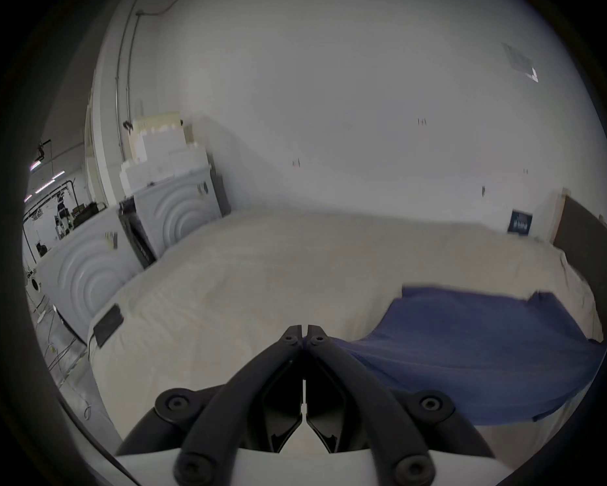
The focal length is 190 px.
> Which object has the greater depth, the spot at (193,177) or the spot at (238,261)? Use a full sentence.
Comparing the spot at (193,177) with the spot at (238,261), the object at greater depth is the spot at (193,177).
> Need to know if the spot at (349,263) is further from the camera than the spot at (183,379). (Y/N)
Y
> Where along the depth axis is the spot at (223,161), counting from the camera in meters? Use a full sentence.
The image puts the spot at (223,161) at a depth of 1.154 m.
> The spot at (193,177) from the spot at (238,261), distance in meters? Use a full sentence.
The distance separating the spot at (193,177) and the spot at (238,261) is roughly 0.756 m.
